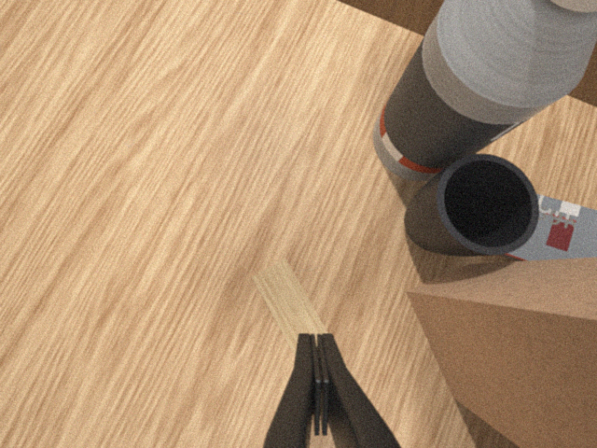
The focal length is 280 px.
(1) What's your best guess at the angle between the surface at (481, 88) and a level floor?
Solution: 55 degrees.
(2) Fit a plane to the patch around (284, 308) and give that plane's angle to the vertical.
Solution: 90 degrees.
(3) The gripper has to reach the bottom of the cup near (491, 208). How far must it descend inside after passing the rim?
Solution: 0.050 meters.
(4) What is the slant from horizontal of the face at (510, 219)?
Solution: 89 degrees.
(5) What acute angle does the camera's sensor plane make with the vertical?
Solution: 80 degrees.
